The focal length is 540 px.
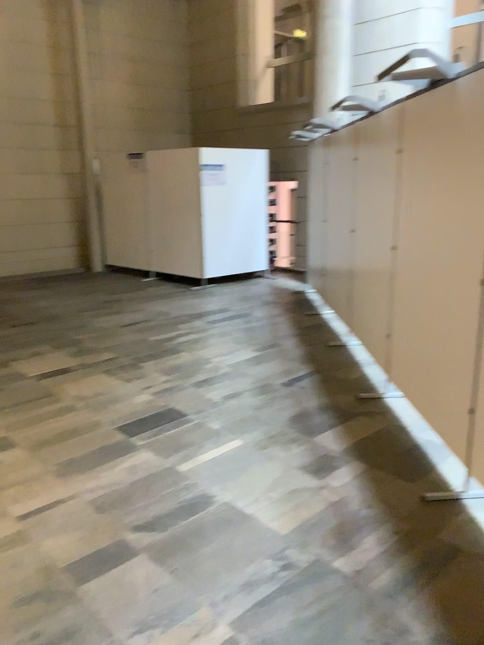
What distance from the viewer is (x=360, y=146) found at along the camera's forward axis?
4.16m

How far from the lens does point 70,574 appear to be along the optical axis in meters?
2.10

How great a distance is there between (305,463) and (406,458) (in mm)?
560

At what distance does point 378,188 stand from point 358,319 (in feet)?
4.03

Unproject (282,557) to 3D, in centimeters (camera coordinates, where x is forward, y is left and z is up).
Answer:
(220, -16, -97)

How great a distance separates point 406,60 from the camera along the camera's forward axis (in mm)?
2309

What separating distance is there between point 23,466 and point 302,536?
62.0 inches

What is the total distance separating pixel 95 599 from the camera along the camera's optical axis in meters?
1.98

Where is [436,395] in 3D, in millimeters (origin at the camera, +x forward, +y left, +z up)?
(2836, -1021, -397)

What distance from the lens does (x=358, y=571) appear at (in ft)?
6.90

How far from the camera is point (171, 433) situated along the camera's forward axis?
3.28 meters

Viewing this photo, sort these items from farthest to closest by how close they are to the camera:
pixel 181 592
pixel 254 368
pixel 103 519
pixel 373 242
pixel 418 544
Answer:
pixel 254 368 > pixel 373 242 > pixel 103 519 > pixel 418 544 > pixel 181 592

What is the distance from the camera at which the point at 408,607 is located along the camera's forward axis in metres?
1.92

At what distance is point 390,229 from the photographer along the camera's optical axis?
3.47 m

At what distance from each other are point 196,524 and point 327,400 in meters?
1.60

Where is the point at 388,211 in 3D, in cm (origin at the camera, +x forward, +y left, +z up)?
(351, -95, 71)

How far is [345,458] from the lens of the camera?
295 cm

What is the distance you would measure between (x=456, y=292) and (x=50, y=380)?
3033 mm

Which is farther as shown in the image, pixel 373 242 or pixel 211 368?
pixel 211 368

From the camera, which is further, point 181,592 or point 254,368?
point 254,368

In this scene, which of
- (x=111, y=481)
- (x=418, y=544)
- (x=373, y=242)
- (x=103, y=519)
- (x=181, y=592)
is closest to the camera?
(x=181, y=592)

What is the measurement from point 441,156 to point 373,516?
69.2 inches

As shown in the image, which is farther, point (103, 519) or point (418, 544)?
point (103, 519)
